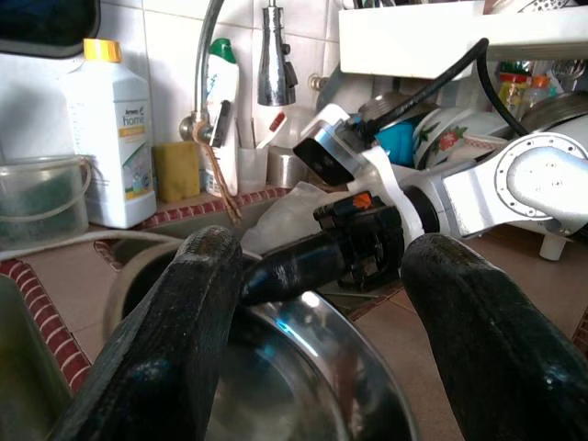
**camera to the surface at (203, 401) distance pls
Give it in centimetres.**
Depth: 6.6 centimetres.

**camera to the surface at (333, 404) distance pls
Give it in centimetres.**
Depth: 20.6 centimetres.

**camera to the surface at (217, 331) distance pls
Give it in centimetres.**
Depth: 7.6 centimetres.

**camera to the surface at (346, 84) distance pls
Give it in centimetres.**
Depth: 74.7 centimetres.

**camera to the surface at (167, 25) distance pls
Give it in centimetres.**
Depth: 54.3 centimetres.

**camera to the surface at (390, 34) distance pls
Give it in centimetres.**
Depth: 57.2 centimetres.

